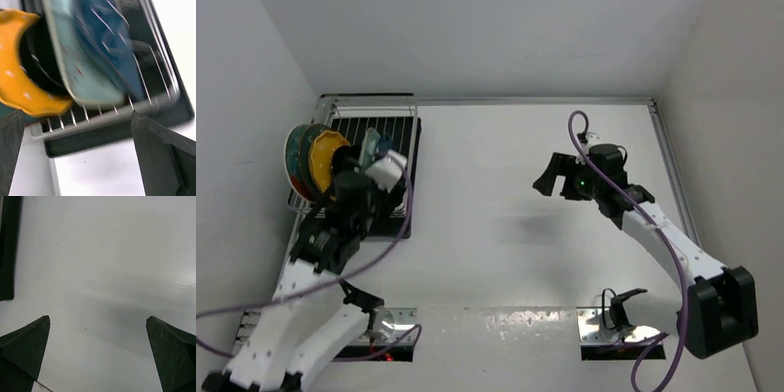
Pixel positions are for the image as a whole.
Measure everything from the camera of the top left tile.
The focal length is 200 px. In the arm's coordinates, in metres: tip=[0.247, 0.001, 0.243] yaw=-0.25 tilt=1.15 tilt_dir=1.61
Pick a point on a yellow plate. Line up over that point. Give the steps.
Yellow plate: pixel (1, 69)
Going straight down, the gripper lands at: (160, 123)
Error right in the picture: about -0.190 m
Error up in the picture: about 0.084 m
Picture right, in the arm's axes = (cos(yaw), sin(yaw)) = (cos(-0.25), sin(-0.25)) = (0.969, -0.247)
Picture up, in the arm's axes = (-sin(yaw), cos(yaw)) = (0.247, 0.969)
Move = error right * picture right + error up * picture up = -0.190 * (0.969, -0.247) + 0.084 * (0.247, 0.969) = (-0.163, 0.128) m
Target = tip + move = (0.247, 0.001) + (-0.163, 0.128) = (0.084, 0.129) m
Length of the move = sqrt((-0.163)^2 + 0.128^2) = 0.207 m
Lined up before the move (within 0.02 m)? 0.207 >= 0.02, so no
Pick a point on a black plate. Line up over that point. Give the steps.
Black plate: pixel (40, 64)
Going straight down, the gripper lands at: (160, 123)
Error right in the picture: about -0.129 m
Error up in the picture: about 0.087 m
Picture right, in the arm's axes = (cos(yaw), sin(yaw)) = (cos(-0.25), sin(-0.25)) = (0.969, -0.247)
Picture up, in the arm's axes = (-sin(yaw), cos(yaw)) = (0.247, 0.969)
Move = error right * picture right + error up * picture up = -0.129 * (0.969, -0.247) + 0.087 * (0.247, 0.969) = (-0.104, 0.116) m
Target = tip + move = (0.247, 0.001) + (-0.104, 0.116) = (0.143, 0.117) m
Length of the move = sqrt((-0.104)^2 + 0.116^2) = 0.156 m
Lined up before the move (within 0.02 m)? 0.156 >= 0.02, so no
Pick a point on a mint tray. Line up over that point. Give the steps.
Mint tray: pixel (74, 54)
Going straight down, the gripper lands at: (160, 123)
Error right in the picture: about -0.080 m
Error up in the picture: about 0.098 m
Picture right, in the arm's axes = (cos(yaw), sin(yaw)) = (cos(-0.25), sin(-0.25)) = (0.969, -0.247)
Picture up, in the arm's axes = (-sin(yaw), cos(yaw)) = (0.247, 0.969)
Move = error right * picture right + error up * picture up = -0.080 * (0.969, -0.247) + 0.098 * (0.247, 0.969) = (-0.053, 0.115) m
Target = tip + move = (0.247, 0.001) + (-0.053, 0.115) = (0.194, 0.116) m
Length of the move = sqrt((-0.053)^2 + 0.115^2) = 0.127 m
Lined up before the move (within 0.02 m)? 0.127 >= 0.02, so no
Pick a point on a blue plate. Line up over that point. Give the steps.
Blue plate: pixel (111, 33)
Going straight down, the gripper lands at: (160, 123)
Error right in the picture: about -0.040 m
Error up in the picture: about 0.137 m
Picture right, in the arm's axes = (cos(yaw), sin(yaw)) = (cos(-0.25), sin(-0.25)) = (0.969, -0.247)
Picture up, in the arm's axes = (-sin(yaw), cos(yaw)) = (0.247, 0.969)
Move = error right * picture right + error up * picture up = -0.040 * (0.969, -0.247) + 0.137 * (0.247, 0.969) = (-0.005, 0.143) m
Target = tip + move = (0.247, 0.001) + (-0.005, 0.143) = (0.242, 0.144) m
Length of the move = sqrt((-0.005)^2 + 0.143^2) = 0.143 m
Lined up before the move (within 0.02 m)? 0.143 >= 0.02, so no
